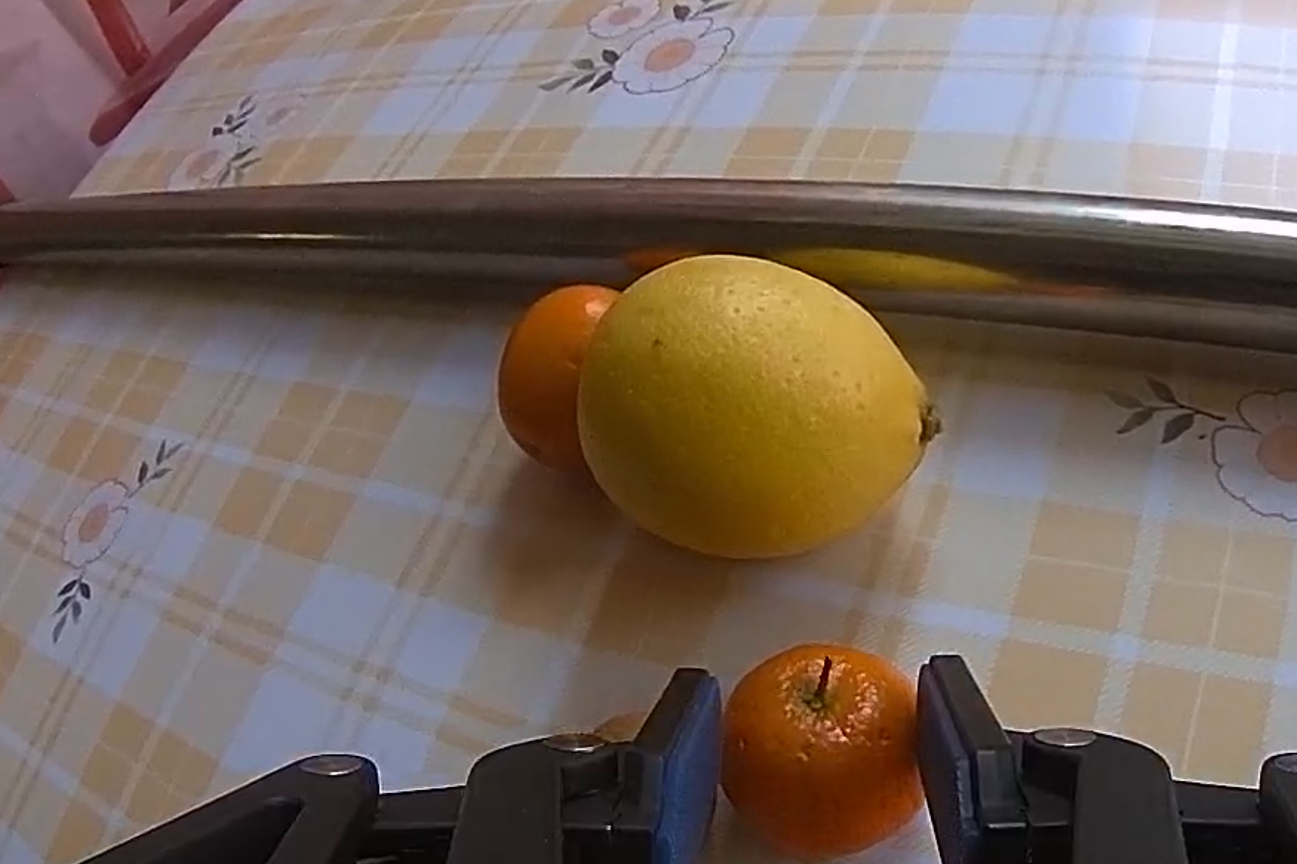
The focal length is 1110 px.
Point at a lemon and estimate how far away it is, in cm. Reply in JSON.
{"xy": [755, 409], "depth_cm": 18.3}
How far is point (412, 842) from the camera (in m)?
0.085
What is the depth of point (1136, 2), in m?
0.292
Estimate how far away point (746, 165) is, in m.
0.290
